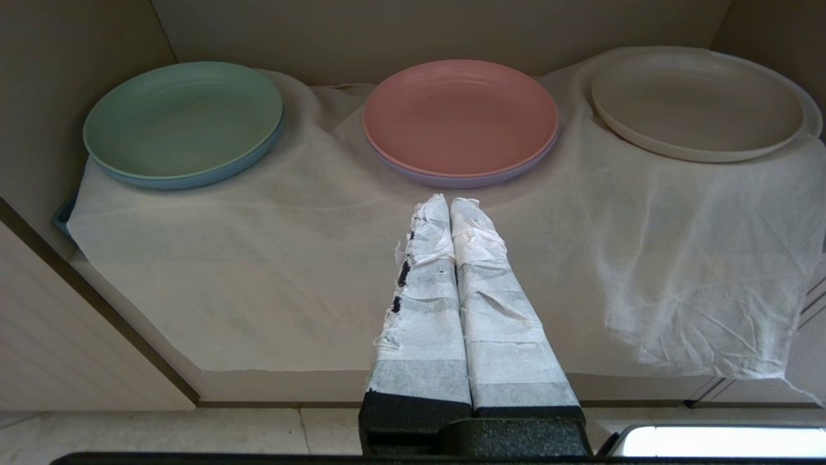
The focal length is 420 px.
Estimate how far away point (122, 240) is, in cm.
41.9
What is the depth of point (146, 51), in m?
0.57
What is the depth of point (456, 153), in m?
0.43
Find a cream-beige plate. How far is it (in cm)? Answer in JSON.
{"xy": [697, 106], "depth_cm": 46.4}
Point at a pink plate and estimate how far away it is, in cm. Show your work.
Pixel: (460, 117)
Opposite edges: (362, 124), (558, 124)
Span in pixels = 558 − 362 = 196 px
Actual span ≈ 19.7 cm
Distance = focal length × actual span / span in pixels = 420 × 19.7 / 196 = 42.2 cm
